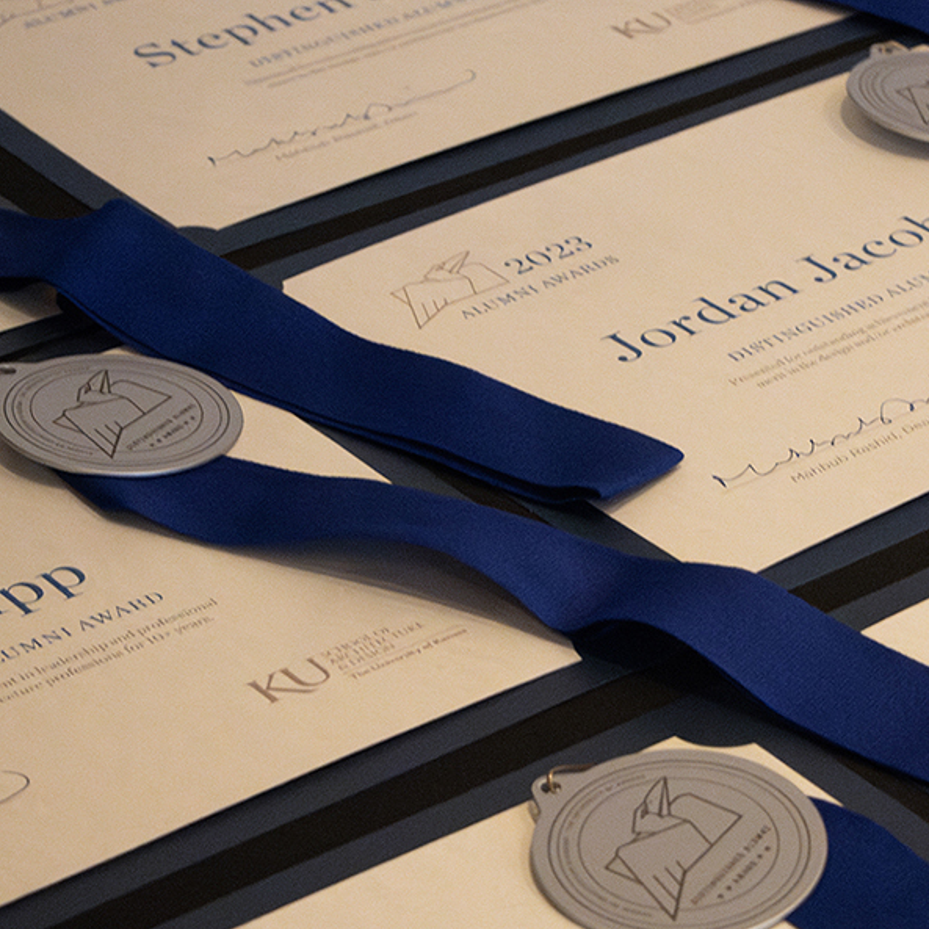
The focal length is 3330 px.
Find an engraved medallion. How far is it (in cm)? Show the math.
Location: (675, 848)
Edges: (530, 842), (824, 853)
Size in the image = √((824 − 530)² + (853 − 842)²) = 294 px
Real size ≈ 7.5 cm
Depth = focal length × real size ÷ size in the image = 3330 × 7.5 ÷ 294 = 84.9 cm
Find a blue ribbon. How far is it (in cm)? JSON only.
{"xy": [774, 665], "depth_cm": 89.8}
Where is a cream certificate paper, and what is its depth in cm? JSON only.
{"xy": [815, 312], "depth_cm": 105.1}
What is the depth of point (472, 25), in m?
1.217
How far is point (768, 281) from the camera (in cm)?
106.5
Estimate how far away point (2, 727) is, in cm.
89.4
